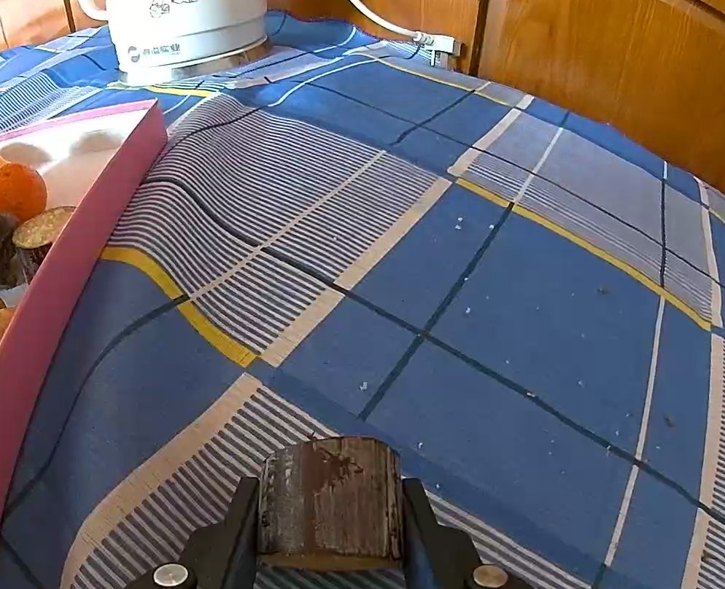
The camera sees the checked cloth at pixel [485, 300] at a depth of 18.1 cm.
Of the dark cut cylinder at pixel [332, 497] and the surface at [106, 154], nearest the camera position is the dark cut cylinder at pixel [332, 497].
The camera sees the surface at [456, 456] at a depth of 13.2 cm.
